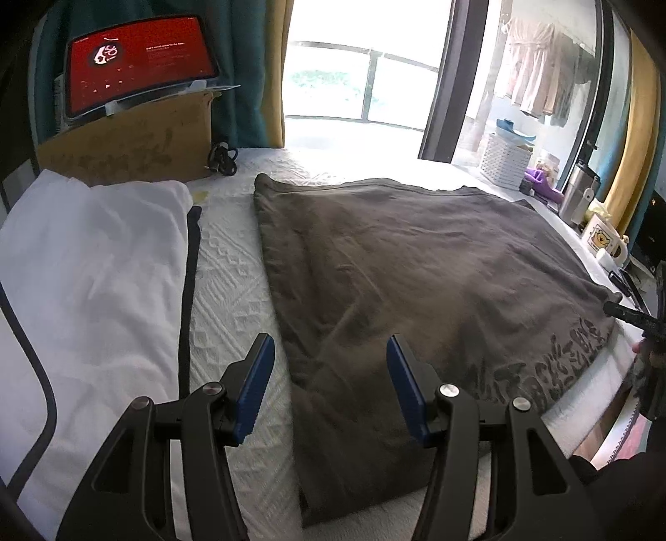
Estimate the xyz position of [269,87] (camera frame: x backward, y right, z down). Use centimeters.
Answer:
(-33.0, -10.3, -31.0)

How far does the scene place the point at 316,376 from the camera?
0.139 meters

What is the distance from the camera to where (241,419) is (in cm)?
6.7

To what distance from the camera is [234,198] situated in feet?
0.958

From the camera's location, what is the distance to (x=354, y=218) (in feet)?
0.867

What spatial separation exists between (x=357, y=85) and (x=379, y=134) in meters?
0.446

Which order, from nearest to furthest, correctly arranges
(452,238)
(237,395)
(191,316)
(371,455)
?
(237,395) → (371,455) → (191,316) → (452,238)

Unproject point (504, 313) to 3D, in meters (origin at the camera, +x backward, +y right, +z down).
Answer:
(-0.210, 0.171, 0.037)

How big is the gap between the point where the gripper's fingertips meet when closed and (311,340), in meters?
0.038

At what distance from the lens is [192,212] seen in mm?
245

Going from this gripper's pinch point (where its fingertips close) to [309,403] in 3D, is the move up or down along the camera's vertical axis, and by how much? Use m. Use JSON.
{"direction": "down", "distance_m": 0.037}

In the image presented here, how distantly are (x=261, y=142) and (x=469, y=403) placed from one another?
49.9 cm

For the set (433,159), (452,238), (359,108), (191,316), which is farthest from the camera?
(359,108)

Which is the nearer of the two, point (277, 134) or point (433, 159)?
point (277, 134)

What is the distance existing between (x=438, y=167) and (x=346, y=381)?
53.2 cm

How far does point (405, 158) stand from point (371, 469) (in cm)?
56.5

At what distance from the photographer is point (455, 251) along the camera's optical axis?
270mm

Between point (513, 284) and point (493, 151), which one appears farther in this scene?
point (493, 151)

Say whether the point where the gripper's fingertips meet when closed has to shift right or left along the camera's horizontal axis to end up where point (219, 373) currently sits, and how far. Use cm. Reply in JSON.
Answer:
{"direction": "left", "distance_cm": 7.2}

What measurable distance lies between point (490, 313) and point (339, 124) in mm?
1872

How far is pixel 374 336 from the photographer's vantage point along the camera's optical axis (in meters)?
0.156

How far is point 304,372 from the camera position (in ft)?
0.487

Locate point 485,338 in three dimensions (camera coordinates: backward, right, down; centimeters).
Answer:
(-17.9, 12.6, 5.1)

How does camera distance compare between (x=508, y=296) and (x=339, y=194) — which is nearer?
(x=508, y=296)

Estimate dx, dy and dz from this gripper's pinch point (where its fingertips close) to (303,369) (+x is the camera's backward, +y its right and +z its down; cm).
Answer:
(-2.0, -1.7, 2.4)

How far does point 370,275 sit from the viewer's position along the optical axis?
0.660ft

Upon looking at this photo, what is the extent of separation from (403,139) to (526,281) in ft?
6.486
